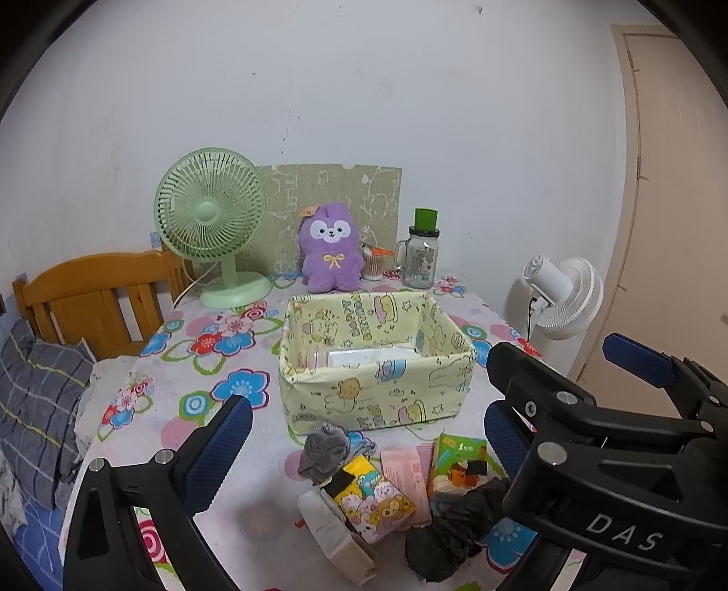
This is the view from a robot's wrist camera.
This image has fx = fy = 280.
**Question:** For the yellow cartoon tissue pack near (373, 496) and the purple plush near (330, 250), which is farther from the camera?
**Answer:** purple plush

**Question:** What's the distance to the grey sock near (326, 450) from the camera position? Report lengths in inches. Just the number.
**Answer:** 8.8

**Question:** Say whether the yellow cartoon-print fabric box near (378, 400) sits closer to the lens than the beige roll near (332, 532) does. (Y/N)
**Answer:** N.

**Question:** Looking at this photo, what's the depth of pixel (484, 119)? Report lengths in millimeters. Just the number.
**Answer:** 602

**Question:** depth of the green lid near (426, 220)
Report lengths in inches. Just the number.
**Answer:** 23.3

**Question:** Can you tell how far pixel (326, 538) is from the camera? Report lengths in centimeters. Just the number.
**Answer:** 17.3

